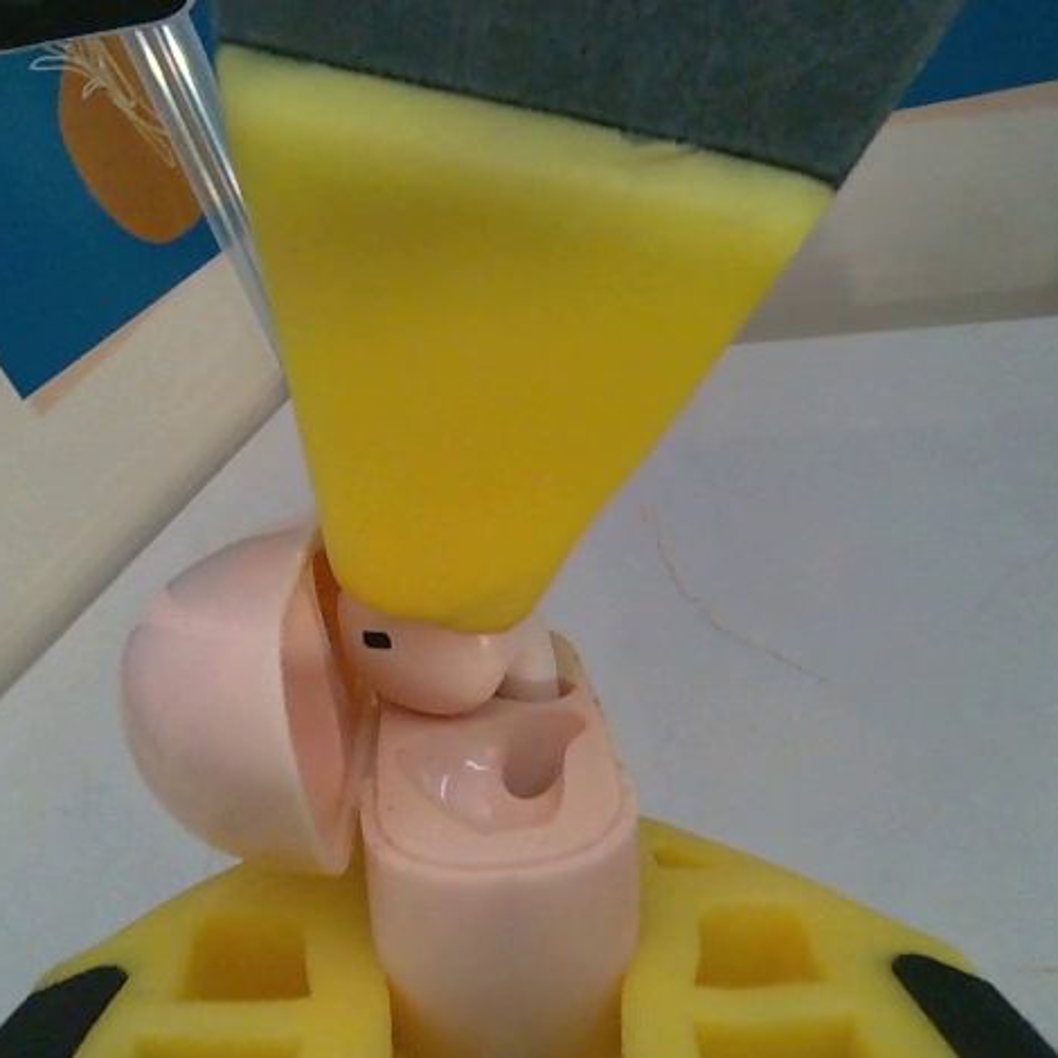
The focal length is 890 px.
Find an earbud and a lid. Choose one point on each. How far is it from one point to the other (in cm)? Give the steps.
Earbud: at (428, 669), depth ≈ 6.9 cm
Lid: at (248, 725), depth ≈ 6.3 cm
Offset in the image plane ≈ 1.3 cm
Depth offset = 6.9 - 6.3 = 0.6 cm
Total distance = sqrt(offset in the image plane^2 + depth offset^2) = sqrt(1.3^2 + 0.6^2) = 1.4 cm
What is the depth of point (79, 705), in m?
0.53
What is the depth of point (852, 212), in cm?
62.2
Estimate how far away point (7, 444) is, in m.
0.60
